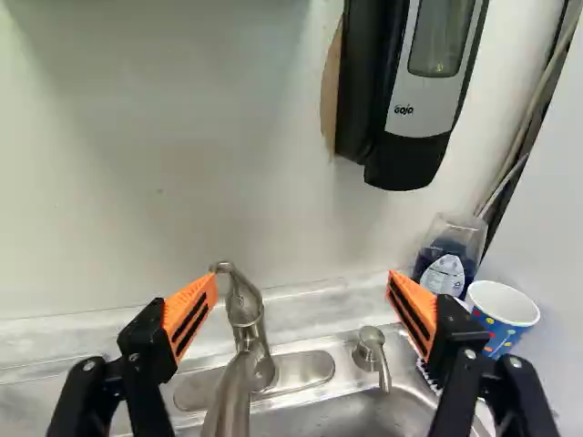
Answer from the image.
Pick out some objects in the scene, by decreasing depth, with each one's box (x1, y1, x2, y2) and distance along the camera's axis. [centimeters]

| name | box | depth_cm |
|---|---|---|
| metal faucet | [353, 326, 392, 393] | 37.2 |
| blue dish soap bottle | [412, 214, 487, 300] | 35.3 |
| stainless steel sink | [0, 324, 493, 437] | 34.9 |
| blue paper cup | [466, 280, 540, 359] | 30.9 |
| black soap dispenser | [335, 0, 488, 190] | 19.5 |
| metal faucet | [201, 261, 276, 437] | 16.6 |

